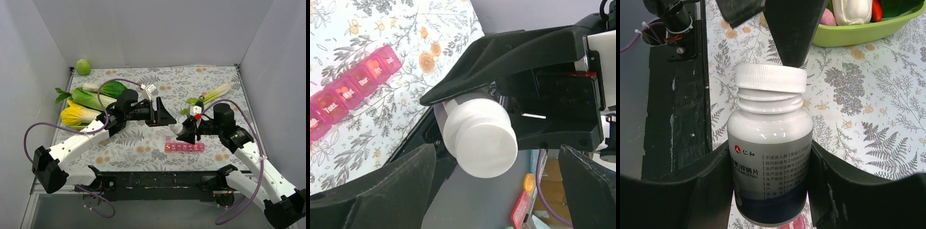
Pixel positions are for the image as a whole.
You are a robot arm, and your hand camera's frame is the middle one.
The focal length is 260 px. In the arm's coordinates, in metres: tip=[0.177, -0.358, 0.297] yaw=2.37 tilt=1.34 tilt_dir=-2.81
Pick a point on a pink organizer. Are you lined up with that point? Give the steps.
Pink organizer: pixel (345, 94)
Going straight down, the gripper lands at: (473, 150)
Offset right in the picture ≈ 0.053 m, after correcting for the viewing angle (in raw pixels, the point is left of the landing spot)
Offset up in the picture ≈ 0.079 m
Picture right, in the arm's axes = (cos(yaw), sin(yaw)) = (cos(2.37), sin(2.37)) = (-0.717, 0.697)
Picture up, in the arm's axes = (-sin(yaw), cos(yaw)) = (-0.697, -0.717)
Move = offset right × picture right + offset up × picture up = 0.053 × (-0.717, 0.697) + 0.079 × (-0.697, -0.717) = (-0.093, -0.020) m
Goal = tip + move = (0.177, -0.358) + (-0.093, -0.020) = (0.084, -0.378) m
Length of the move = √((-0.093)² + (-0.020)²) = 0.095 m
Lined up (within 0.02 m)? 0.095 ≥ 0.02, so no
